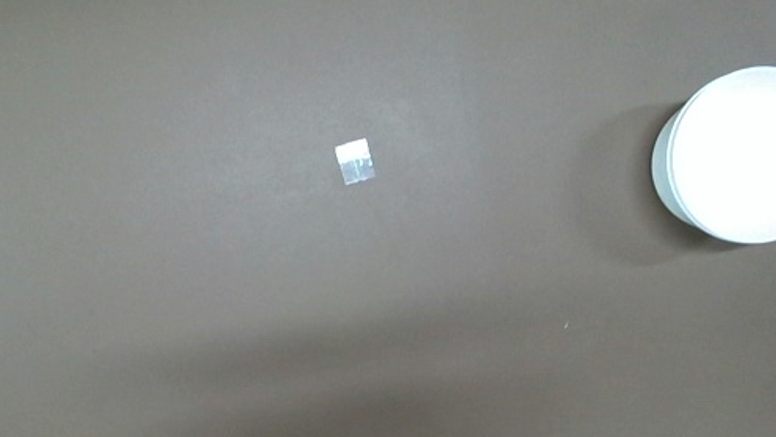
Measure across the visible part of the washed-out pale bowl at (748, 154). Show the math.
Physical span ≈ 11.9 cm
Opposite edges: (737, 71), (737, 243)
Span in the image = 243 - 71 = 172 px
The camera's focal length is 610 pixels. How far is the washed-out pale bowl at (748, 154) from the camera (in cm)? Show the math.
Depth = focal length * physical span / span in the image = 610 * 11.9 / 172 = 42.2 cm
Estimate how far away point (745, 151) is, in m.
0.44
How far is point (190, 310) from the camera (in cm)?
47.9
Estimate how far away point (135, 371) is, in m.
0.48
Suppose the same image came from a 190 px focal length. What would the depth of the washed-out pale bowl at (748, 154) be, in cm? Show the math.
Depth = focal length * physical span / span in the image = 190 * 11.9 / 172 = 13.1 cm
